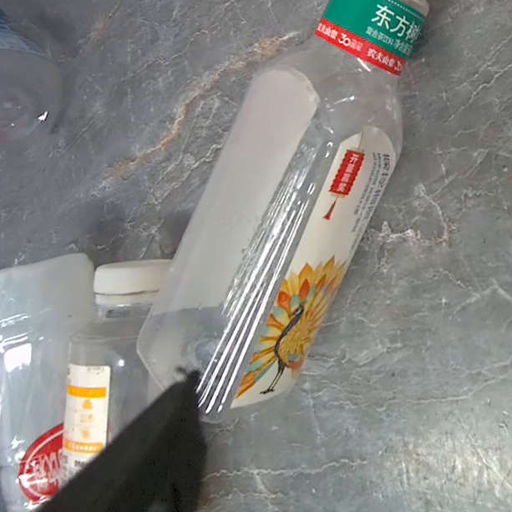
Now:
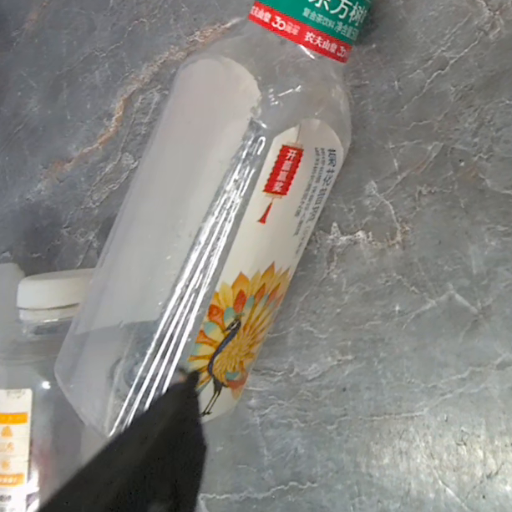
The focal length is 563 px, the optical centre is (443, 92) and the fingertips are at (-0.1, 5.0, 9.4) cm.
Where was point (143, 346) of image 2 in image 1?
[215, 328]
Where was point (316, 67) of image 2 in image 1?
[370, 78]
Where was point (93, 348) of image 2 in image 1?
[166, 330]
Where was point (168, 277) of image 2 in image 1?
[236, 267]
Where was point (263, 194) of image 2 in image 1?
[329, 193]
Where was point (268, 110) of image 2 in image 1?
[327, 117]
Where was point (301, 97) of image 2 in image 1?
[358, 106]
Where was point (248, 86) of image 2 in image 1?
[312, 95]
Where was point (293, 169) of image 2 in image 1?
[355, 171]
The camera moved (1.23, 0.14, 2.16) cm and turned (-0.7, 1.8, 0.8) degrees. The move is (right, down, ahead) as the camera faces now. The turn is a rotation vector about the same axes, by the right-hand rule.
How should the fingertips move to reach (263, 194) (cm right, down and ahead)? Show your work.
Match in image 1: (329, 193)
Lens distortion: small
Corrected for the turn = (329, 193) rotated by (0.7, -1.8, -0.8) degrees = (312, 188)
Parallax in x = 312 - 263 = 49 px
Pixels from centre = 312 - 443 = -131 px
Depth = (focal length * move right - pixels from centre * move ahead) / parallax = (563 * 1.23 - (-131) * 2.16) / 49 = (692.49 - (-282.96)) / 49 = 975.45 / 49 = 19.9 cm
Right of the camera: about -6.4 cm
Down from the camera: about 3.4 cm
Offset = (right, down, depth) - fingertips = (-6.4, 3.4, 19.9) - (-0.1, 5.0, 9.4) = (-6.3, -1.6, 10.5) cm
Between the fingers? no
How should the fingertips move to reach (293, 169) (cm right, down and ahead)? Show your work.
Match in image 1: (355, 171)
Lens distortion: small
Corrected for the turn = (355, 171) rotated by (0.7, -1.8, -0.8) degrees = (338, 166)
Parallax in x = 338 - 293 = 45 px
Pixels from centre = 338 - 443 = -105 px
Depth = (focal length * move right - pixels from centre * move ahead) / parallax = (563 * 1.23 - (-105) * 2.16) / 45 = (692.49 - (-226.8)) / 45 = 919.29 / 45 = 20.4 cm
Right of the camera: about -5.5 cm
Down from the camera: about 2.6 cm
Offset = (right, down, depth) - fingertips = (-5.5, 2.6, 20.4) - (-0.1, 5.0, 9.4) = (-5.4, -2.4, 11.0) cm
Between the fingers? no
